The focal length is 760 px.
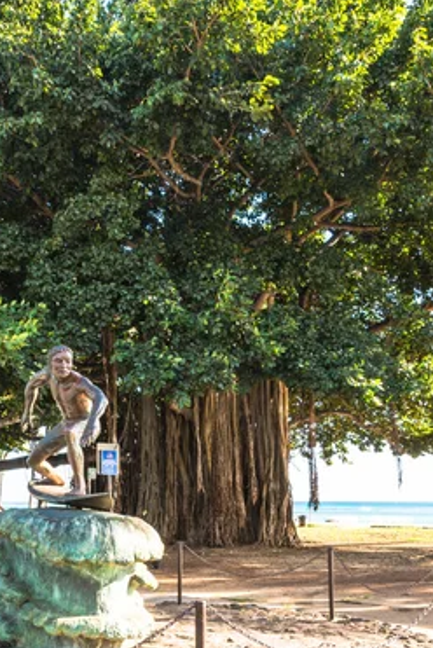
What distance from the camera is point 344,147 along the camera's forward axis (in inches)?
515

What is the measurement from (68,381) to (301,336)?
26.5 ft

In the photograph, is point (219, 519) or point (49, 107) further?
point (219, 519)

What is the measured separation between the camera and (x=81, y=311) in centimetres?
1294

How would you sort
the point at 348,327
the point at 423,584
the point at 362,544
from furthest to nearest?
the point at 362,544
the point at 348,327
the point at 423,584

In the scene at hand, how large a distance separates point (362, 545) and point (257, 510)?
4.71 m

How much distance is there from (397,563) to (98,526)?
10663 millimetres

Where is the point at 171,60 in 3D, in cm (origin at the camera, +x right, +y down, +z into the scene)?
(-71, -415, 1242)

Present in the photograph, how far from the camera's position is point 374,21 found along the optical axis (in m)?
14.1

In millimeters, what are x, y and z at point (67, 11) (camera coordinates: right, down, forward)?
(-2887, -5998, 15113)

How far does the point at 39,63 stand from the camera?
12602 millimetres

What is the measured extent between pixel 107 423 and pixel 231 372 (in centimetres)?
356

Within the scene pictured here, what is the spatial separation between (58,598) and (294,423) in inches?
686

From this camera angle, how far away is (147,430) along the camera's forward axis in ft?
52.1

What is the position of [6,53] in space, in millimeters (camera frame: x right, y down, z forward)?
(-3392, -4338, 12528)

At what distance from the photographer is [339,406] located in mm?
21683

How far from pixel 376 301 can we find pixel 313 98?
4628 millimetres

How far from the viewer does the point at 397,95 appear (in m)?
13.8

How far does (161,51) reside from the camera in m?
12.5

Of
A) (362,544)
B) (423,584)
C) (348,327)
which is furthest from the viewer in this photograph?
(362,544)

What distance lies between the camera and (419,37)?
14442mm

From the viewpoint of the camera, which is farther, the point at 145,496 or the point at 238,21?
the point at 145,496

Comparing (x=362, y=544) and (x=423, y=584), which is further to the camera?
(x=362, y=544)
